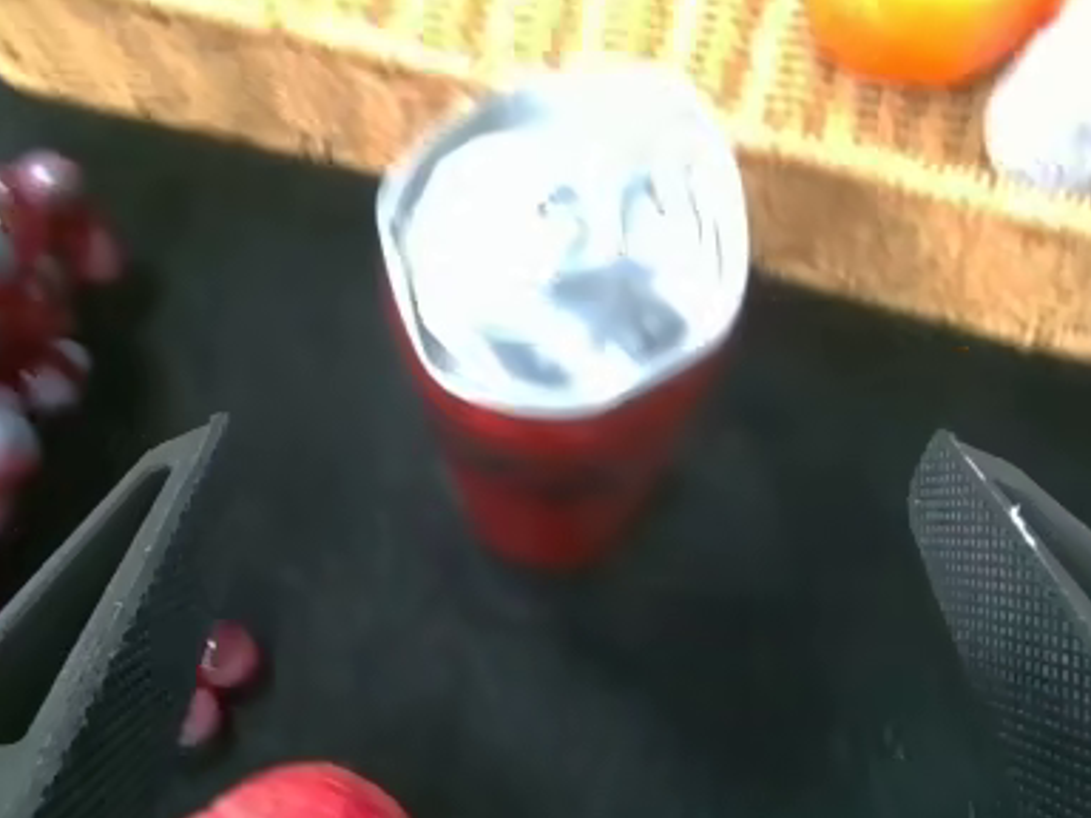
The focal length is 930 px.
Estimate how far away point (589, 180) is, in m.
0.132
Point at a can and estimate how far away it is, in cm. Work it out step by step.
Location: (561, 208)
Opposite edges: (414, 378), (745, 247)
Apparent size = sqrt((745 - 414)^2 + (378 - 247)^2) = 356 px
Real size: about 5.0 cm
Depth = focal length * real size / apparent size = 930 * 5.0 / 356 = 13.1 cm
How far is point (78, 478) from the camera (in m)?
0.279
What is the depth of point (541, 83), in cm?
13.5
